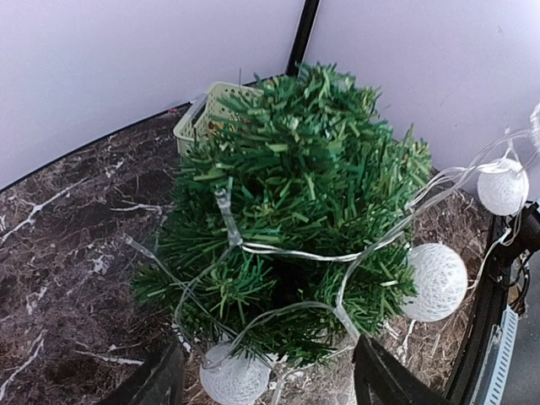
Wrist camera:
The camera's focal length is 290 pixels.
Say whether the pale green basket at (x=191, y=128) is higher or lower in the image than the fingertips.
higher
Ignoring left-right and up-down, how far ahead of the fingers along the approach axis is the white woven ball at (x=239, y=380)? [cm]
4.2 cm
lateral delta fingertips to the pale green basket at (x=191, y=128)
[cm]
12.5 cm left
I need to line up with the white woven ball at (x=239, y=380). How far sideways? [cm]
1.8 cm left
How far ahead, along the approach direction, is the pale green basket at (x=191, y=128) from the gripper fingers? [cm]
41.9 cm
